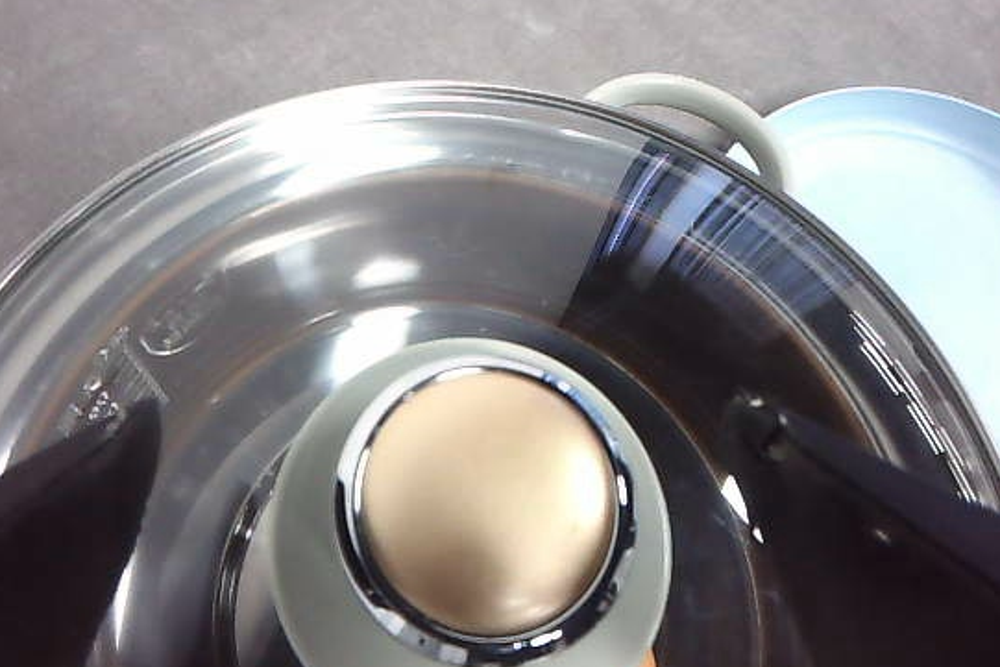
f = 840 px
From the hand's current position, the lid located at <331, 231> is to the left.
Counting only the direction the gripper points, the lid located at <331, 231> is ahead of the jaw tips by 105mm.
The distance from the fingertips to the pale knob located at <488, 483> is 11mm.
